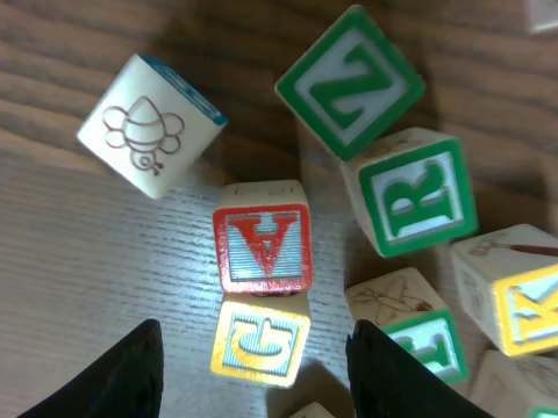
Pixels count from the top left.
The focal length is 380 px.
Operator: How far apart are the jaw tips and the small cube at [264, 323], in centimetres?
Robot: Approx. 2.9 cm.
Operator: on the wrist cam picture how far up or down is the wooden block at [527, 279] from where the fingers aim
I need it in centimetres.
Robot: 0.2 cm up.
Operator: Say whether the arm needs to shift left or right to align with the wooden block at [527, 279].
Robot: Right.
Operator: How much more must the gripper move forward for its fingers to be level with the wooden block at [527, 279], in centimetres?
Robot: Approx. 2.3 cm.
